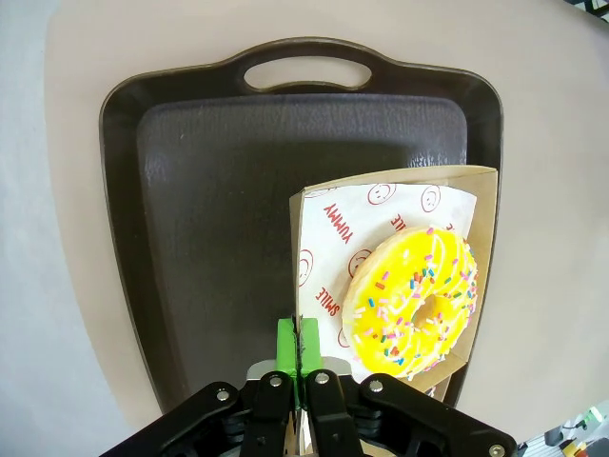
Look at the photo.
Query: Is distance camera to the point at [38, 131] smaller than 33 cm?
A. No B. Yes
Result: B
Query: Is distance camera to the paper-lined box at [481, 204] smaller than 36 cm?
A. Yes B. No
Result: A
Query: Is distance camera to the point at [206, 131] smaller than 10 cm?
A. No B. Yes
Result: A
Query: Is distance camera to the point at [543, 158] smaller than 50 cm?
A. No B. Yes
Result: B
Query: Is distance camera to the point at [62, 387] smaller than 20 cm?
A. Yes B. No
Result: B
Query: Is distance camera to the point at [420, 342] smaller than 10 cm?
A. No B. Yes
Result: A
